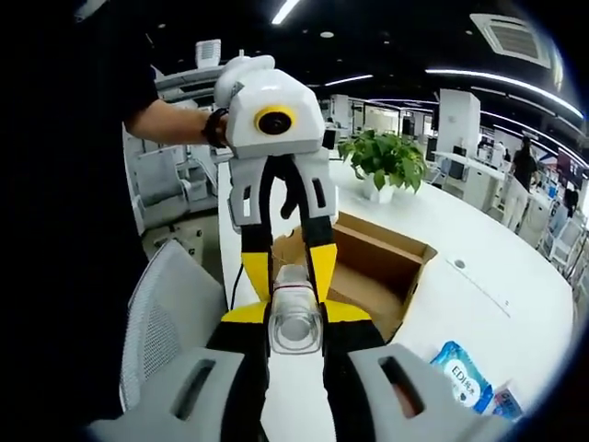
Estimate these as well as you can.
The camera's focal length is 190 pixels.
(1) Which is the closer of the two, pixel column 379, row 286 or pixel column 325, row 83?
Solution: pixel column 379, row 286
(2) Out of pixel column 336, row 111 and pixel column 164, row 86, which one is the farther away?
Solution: pixel column 336, row 111
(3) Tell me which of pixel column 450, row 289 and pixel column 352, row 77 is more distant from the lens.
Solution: pixel column 352, row 77
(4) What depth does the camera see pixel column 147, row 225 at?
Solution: about 1.45 metres
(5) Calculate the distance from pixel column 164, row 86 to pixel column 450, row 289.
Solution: about 3.01 metres
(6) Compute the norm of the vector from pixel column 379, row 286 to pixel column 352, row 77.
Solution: about 6.06 metres
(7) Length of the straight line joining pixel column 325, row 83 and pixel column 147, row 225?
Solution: about 6.09 metres
